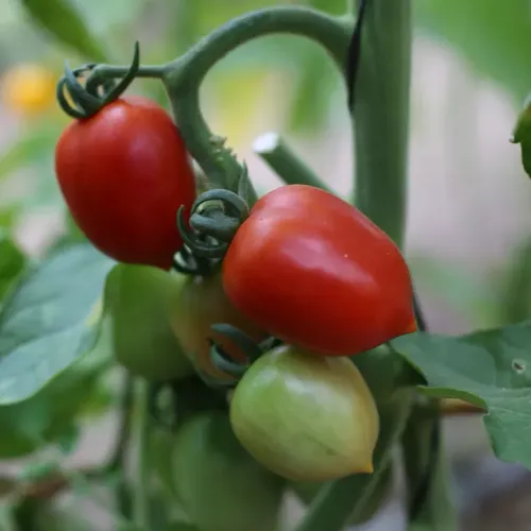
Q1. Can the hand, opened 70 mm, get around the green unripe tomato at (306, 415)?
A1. yes

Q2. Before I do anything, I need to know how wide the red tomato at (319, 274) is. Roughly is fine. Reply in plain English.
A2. 34 mm or so.

